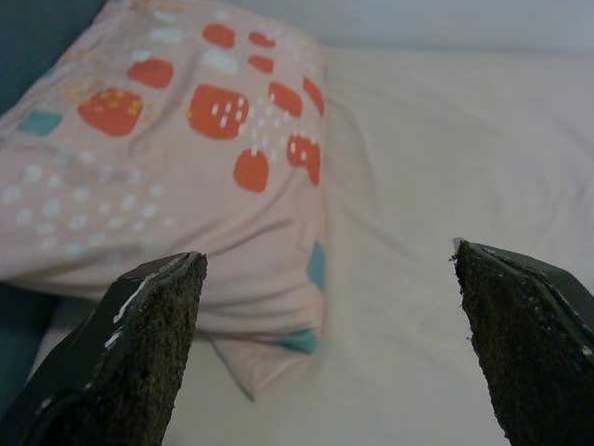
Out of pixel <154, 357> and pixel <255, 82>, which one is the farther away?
Pixel <255, 82>.

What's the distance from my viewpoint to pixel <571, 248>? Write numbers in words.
Twenty inches.

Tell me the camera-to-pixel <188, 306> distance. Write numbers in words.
Four inches.

